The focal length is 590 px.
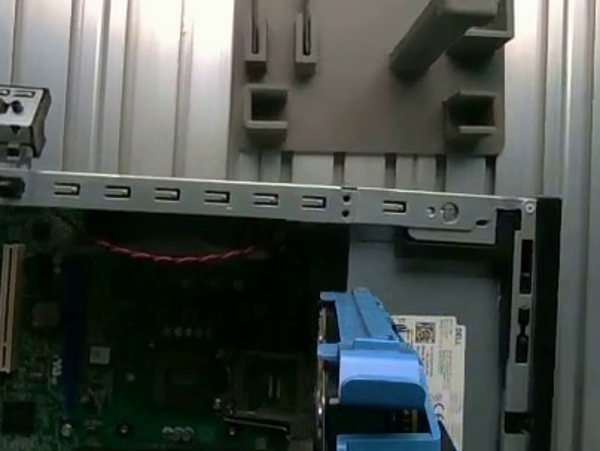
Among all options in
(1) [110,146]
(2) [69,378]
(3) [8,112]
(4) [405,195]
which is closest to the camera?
(4) [405,195]

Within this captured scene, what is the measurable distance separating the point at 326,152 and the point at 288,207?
18.1 centimetres

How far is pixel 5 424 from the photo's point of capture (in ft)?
1.36

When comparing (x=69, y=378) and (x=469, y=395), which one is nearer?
(x=469, y=395)

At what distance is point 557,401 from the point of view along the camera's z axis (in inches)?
17.88

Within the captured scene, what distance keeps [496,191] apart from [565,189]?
0.188ft

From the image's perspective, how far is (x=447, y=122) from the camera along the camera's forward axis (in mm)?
436

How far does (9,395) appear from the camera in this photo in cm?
41.6

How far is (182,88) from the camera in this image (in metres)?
0.44

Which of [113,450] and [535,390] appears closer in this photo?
[535,390]

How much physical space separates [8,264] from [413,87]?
31.2cm

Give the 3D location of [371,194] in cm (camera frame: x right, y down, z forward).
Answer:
(3.3, -1.5, 27.3)

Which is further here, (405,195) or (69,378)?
(69,378)

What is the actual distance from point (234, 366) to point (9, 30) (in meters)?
0.29

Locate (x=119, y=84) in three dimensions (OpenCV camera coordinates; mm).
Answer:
(-133, -105, 441)

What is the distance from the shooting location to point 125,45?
1.450 ft

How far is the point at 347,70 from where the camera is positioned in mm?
440

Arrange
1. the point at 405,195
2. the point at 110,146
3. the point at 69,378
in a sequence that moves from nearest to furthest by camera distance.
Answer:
the point at 405,195 → the point at 69,378 → the point at 110,146

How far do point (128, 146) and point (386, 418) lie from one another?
0.37 metres

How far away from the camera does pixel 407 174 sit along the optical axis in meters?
0.45

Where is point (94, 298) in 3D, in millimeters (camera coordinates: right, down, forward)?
(-142, 51, 418)

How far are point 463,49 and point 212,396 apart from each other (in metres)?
0.31

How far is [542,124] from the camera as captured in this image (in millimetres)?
457
